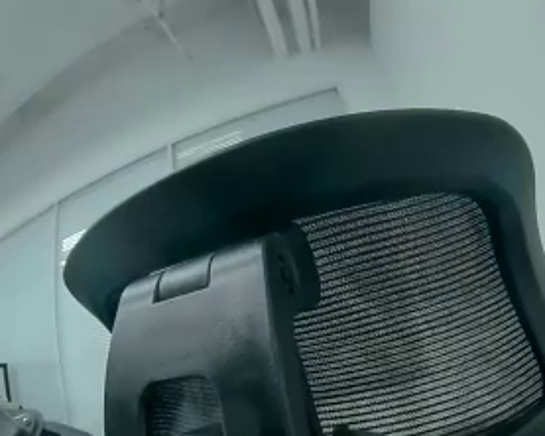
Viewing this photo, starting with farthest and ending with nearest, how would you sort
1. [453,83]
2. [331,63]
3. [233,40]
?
1. [233,40]
2. [331,63]
3. [453,83]

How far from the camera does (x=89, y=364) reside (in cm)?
152.7

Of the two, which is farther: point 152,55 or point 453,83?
point 152,55

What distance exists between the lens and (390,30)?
1279 mm

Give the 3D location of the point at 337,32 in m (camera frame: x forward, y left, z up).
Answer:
(1.784, -0.389, 1.207)

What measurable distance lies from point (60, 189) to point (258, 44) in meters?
1.77

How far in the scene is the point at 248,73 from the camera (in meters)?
1.86

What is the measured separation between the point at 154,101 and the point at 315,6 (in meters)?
1.21

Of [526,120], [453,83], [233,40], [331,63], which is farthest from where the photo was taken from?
[233,40]

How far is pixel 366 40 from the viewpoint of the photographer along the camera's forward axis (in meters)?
1.71

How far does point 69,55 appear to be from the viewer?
1986 mm

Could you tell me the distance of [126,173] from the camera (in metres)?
1.90

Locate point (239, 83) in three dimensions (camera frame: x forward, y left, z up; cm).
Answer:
(185.4, 21.6, 85.2)

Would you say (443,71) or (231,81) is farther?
(231,81)

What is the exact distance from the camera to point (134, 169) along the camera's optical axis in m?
1.89

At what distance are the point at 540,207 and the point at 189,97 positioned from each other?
1.97 metres

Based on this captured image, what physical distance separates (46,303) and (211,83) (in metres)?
1.86

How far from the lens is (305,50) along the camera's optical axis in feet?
5.89

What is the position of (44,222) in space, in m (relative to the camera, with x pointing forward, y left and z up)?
(2.038, 1.752, 0.020)

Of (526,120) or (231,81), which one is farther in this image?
(231,81)

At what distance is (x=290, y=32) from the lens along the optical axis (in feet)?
5.64

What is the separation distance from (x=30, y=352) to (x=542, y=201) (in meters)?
2.82

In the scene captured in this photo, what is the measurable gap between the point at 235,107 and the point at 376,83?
2.723 feet
